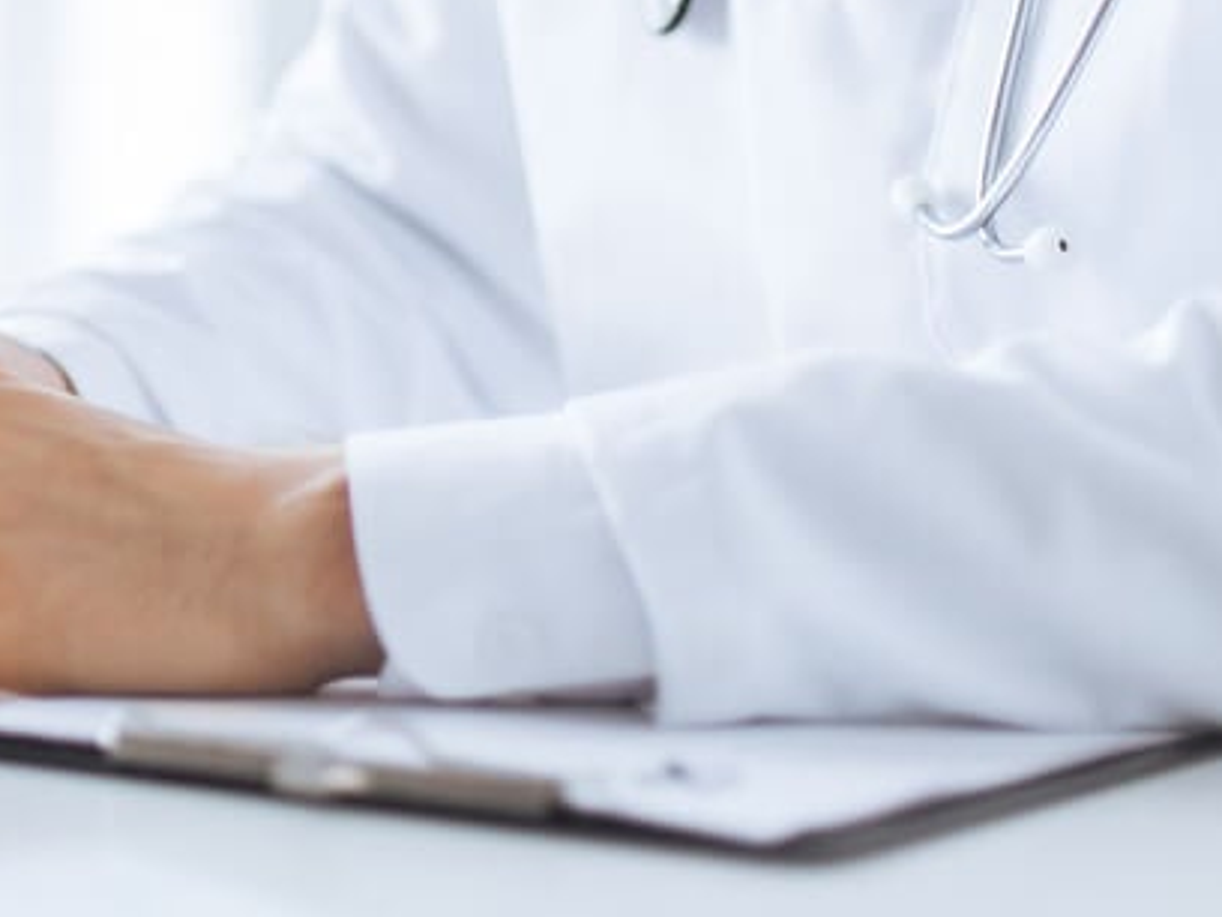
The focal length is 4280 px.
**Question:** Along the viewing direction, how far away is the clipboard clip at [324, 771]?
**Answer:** Depth: 90.1 centimetres.

